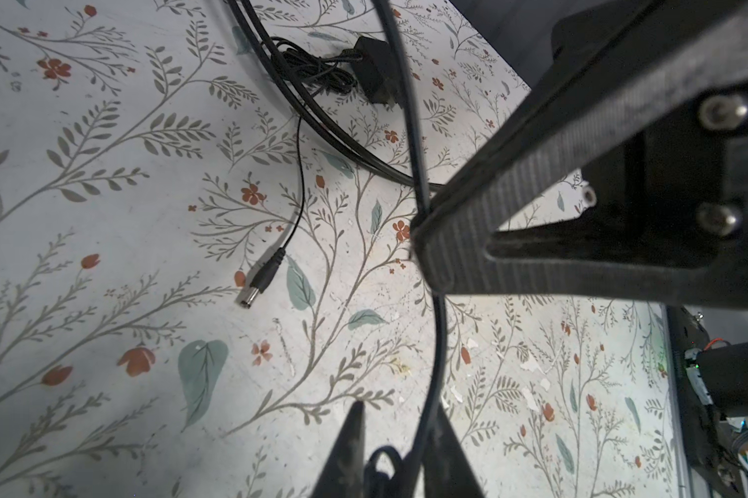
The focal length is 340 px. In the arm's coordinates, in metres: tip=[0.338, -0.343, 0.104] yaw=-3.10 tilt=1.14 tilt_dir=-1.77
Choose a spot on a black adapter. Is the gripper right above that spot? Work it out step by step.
Black adapter: at (377, 69)
Going straight down, the gripper lands at: (302, 445)
Gap right in the picture ≈ 0.016 m
Gap up in the picture ≈ 0.257 m
Picture right, in the arm's axes = (cos(yaw), sin(yaw)) = (cos(-3.10), sin(-3.10)) = (-0.999, -0.042)
Picture up, in the arm's axes = (-sin(yaw), cos(yaw)) = (0.042, -0.999)
Move = gap right * picture right + gap up * picture up = 0.016 * (-0.999, -0.042) + 0.257 * (0.042, -0.999) = (-0.005, -0.257) m
Target = tip + move = (0.338, -0.343) + (-0.005, -0.257) = (0.333, -0.600) m
Length of the move = sqrt((-0.005)^2 + (-0.257)^2) = 0.257 m
Lined up (within 0.02 m)? 0.257 >= 0.02, so no
